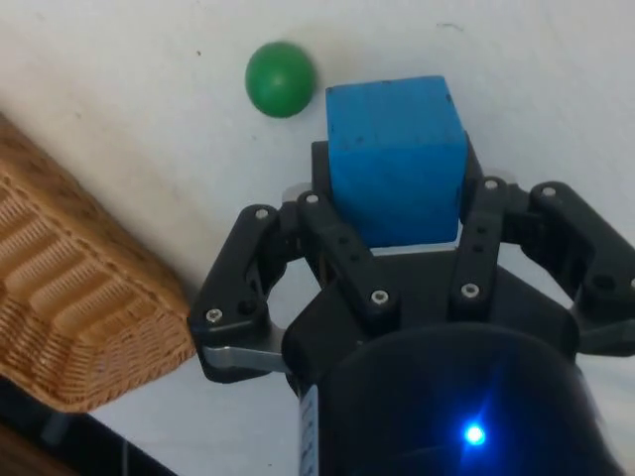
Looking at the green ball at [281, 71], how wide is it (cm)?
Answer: ~4.2 centimetres
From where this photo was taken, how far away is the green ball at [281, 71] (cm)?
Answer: ~34.7 centimetres
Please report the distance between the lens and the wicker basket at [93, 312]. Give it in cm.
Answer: ~53.5 centimetres
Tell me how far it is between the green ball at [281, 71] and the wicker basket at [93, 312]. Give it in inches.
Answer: ~11.9 inches
